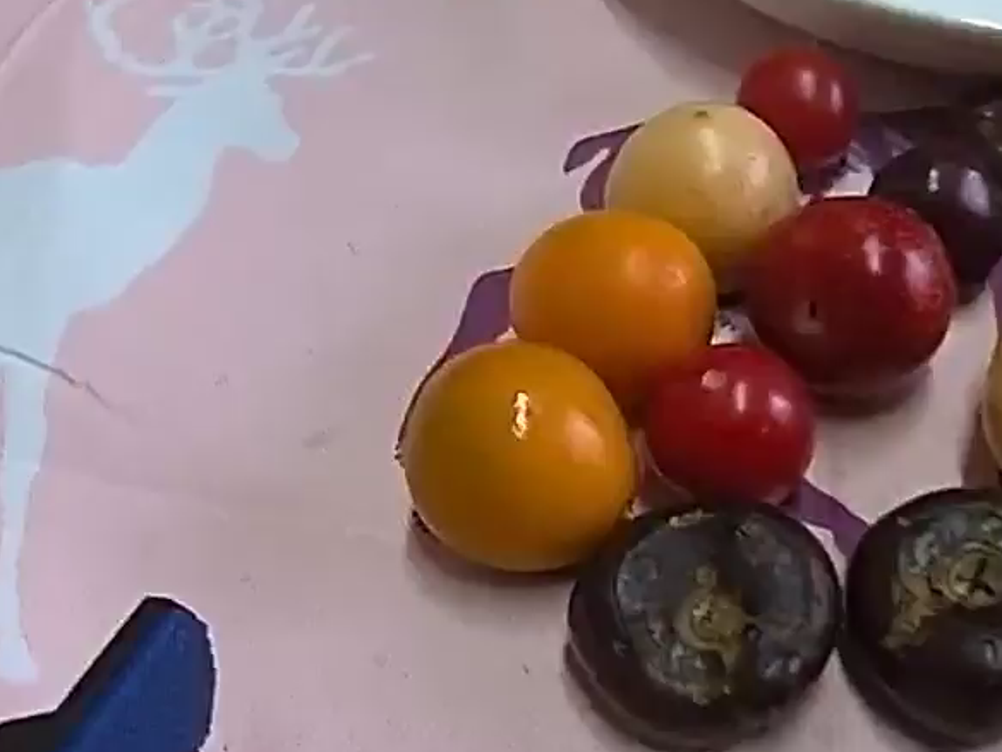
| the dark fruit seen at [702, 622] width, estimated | 4.1 cm |
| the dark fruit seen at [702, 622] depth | 15.3 cm |
